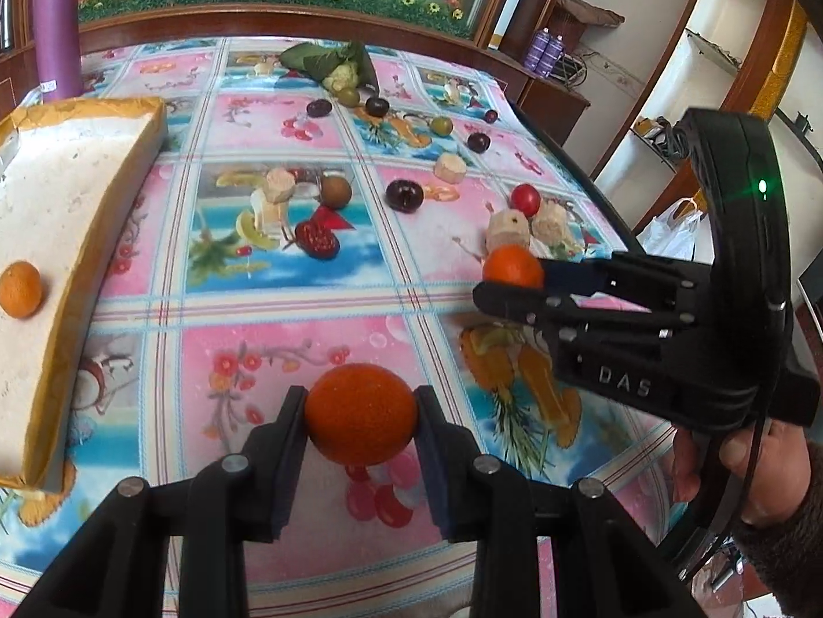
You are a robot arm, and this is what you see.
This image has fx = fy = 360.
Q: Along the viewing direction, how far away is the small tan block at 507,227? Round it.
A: It's roughly 23 centimeters from the lens.
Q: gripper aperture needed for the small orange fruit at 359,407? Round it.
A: Roughly 3 centimeters.
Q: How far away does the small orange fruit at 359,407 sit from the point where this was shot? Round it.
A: I'd say 10 centimeters.
